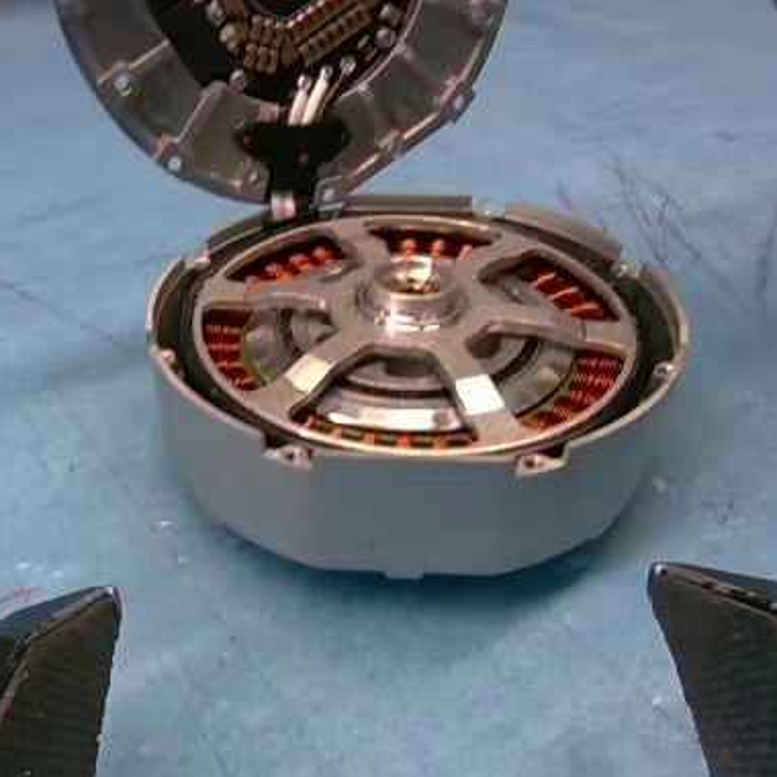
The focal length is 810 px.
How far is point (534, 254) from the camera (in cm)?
16.0
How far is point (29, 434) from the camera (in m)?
0.169
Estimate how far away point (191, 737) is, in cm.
11.9
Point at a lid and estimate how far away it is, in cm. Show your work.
Pixel: (260, 99)
Endpoints: (103, 102), (469, 102)
Span in pixels = 469 - 103 = 366 px
Physical span ~ 7.0 cm
Distance from the camera = focal length * physical span / span in pixels = 810 * 7.0 / 366 = 15.5 cm
